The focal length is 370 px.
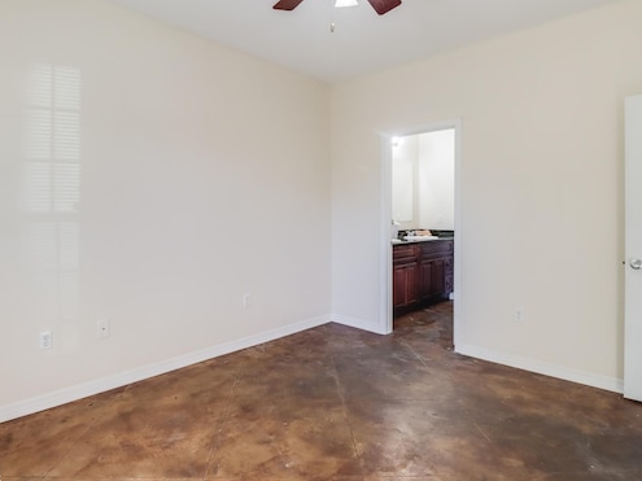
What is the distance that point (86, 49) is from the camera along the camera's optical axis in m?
2.46

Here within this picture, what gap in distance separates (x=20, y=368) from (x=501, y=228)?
12.1ft

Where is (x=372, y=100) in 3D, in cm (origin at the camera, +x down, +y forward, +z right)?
(-153, 402, 56)

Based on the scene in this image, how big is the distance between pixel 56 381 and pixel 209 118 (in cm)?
230

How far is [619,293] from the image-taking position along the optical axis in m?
2.78

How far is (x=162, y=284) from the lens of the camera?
2.94 m

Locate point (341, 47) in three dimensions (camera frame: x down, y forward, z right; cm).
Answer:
(-175, 330, 18)

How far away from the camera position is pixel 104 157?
101 inches

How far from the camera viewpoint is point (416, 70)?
365 centimetres

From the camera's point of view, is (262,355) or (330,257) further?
(330,257)

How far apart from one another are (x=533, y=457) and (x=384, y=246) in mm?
2316

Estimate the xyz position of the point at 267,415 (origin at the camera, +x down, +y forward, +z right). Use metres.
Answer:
(1.10, 2.37, -0.34)

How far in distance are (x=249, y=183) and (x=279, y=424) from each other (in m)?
2.14

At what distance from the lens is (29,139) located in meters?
2.23

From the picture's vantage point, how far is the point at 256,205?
3.61 meters

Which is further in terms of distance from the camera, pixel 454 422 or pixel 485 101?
pixel 485 101

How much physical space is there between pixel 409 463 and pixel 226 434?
1.01 metres

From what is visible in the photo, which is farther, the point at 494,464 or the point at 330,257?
the point at 330,257

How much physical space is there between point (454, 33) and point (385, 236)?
1.98 m

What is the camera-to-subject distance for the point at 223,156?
10.8 feet

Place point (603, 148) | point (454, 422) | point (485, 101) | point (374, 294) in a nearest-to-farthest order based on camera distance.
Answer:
point (454, 422), point (603, 148), point (485, 101), point (374, 294)

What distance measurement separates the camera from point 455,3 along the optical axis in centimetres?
262

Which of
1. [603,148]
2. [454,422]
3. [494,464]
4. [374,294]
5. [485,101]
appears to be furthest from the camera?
[374,294]
